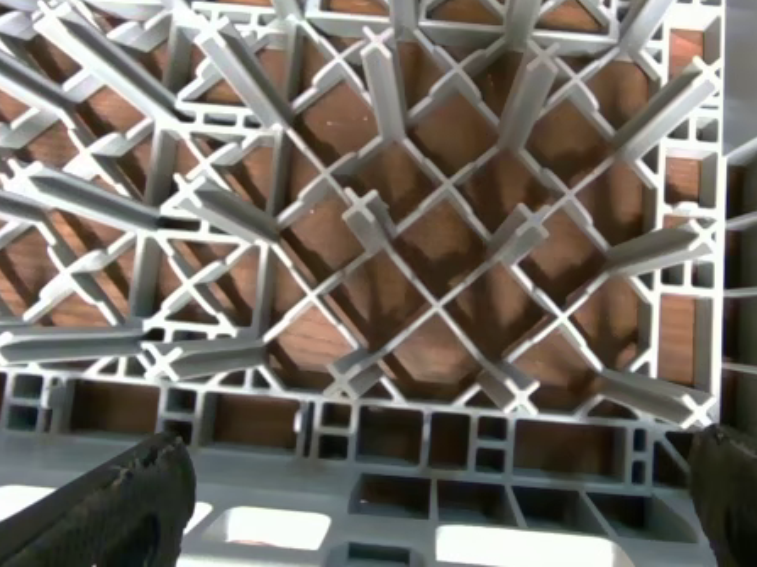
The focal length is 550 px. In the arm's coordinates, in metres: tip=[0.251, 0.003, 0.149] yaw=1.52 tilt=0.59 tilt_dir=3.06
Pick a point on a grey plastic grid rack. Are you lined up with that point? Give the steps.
Grey plastic grid rack: at (734, 110)
Where the gripper would land: (425, 384)
Gap right in the picture ≈ 0.136 m
Gap up in the picture ≈ 0.123 m
Picture right, in the arm's axes = (cos(yaw), sin(yaw)) = (cos(1.52), sin(1.52)) = (0.051, 0.999)
Picture up, in the arm's axes = (-sin(yaw), cos(yaw)) = (-0.999, 0.051)
Move = gap right × picture right + gap up × picture up = 0.136 × (0.051, 0.999) + 0.123 × (-0.999, 0.051) = (-0.116, 0.142) m
New position = tip + move = (0.251, 0.003) + (-0.116, 0.142) = (0.135, 0.145) m
Distance to move = √((-0.116)² + 0.142²) = 0.183 m
Lined up (within 0.02 m)? 0.183 ≥ 0.02, so no
